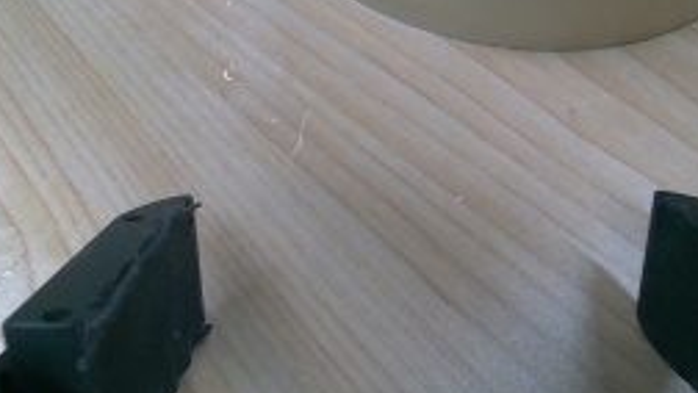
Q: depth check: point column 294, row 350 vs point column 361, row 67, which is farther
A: point column 361, row 67
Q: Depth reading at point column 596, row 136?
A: 12.0 centimetres
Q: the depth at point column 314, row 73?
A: 12.9 centimetres
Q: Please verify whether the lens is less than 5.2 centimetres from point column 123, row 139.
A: no
